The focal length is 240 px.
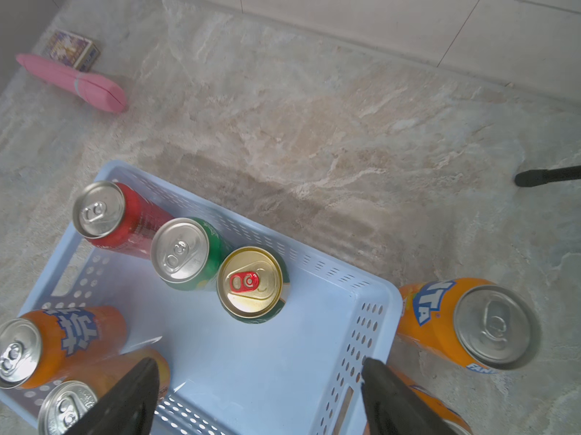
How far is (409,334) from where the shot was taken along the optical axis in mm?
243

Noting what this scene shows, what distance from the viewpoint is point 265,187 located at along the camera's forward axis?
0.346 meters

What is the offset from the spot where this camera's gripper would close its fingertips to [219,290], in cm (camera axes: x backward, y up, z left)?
(-10.4, -0.2, 4.8)

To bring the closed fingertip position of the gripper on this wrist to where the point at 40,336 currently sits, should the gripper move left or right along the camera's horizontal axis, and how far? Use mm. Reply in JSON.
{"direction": "left", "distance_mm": 211}

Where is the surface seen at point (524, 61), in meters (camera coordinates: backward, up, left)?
(-0.355, 0.178, -0.284)

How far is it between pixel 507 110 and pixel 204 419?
0.528 m

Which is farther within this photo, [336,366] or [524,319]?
[336,366]

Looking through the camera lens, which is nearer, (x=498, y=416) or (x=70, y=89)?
(x=498, y=416)

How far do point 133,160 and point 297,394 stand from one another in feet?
1.271

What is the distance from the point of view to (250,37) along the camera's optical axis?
41.9cm

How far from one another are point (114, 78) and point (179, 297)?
15.19 inches

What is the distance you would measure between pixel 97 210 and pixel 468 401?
1.397ft

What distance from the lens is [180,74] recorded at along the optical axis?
406 mm

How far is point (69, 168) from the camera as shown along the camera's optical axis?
36.4 centimetres

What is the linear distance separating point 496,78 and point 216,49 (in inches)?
16.28

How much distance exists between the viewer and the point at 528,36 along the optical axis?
1.095 ft

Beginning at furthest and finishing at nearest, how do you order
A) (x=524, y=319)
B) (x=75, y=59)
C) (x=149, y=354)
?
(x=75, y=59) → (x=149, y=354) → (x=524, y=319)

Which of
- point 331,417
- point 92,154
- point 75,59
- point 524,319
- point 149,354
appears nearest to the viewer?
point 524,319

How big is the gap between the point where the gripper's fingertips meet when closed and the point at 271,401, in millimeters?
229

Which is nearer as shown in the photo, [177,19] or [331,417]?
[331,417]

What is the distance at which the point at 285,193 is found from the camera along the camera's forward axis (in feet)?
1.125

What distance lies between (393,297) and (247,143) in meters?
0.269

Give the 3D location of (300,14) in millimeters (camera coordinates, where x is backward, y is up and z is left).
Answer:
(-387, 283, -11)

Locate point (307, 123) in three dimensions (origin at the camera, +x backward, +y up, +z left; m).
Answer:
(-0.372, 0.128, -0.021)

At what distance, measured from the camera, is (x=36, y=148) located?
14.79 inches

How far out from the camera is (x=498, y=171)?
1.132 feet

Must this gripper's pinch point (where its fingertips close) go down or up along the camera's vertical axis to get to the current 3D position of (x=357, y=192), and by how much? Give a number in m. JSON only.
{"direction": "up", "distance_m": 0.085}
